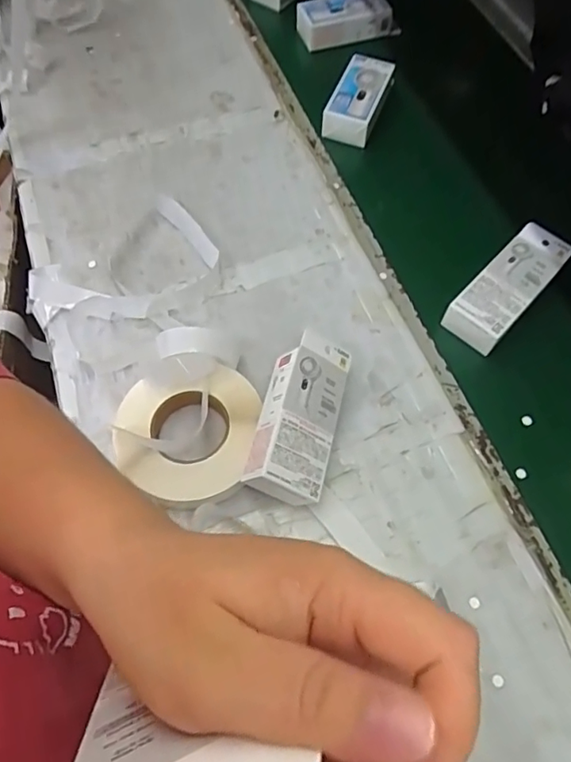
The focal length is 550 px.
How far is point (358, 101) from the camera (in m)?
0.82
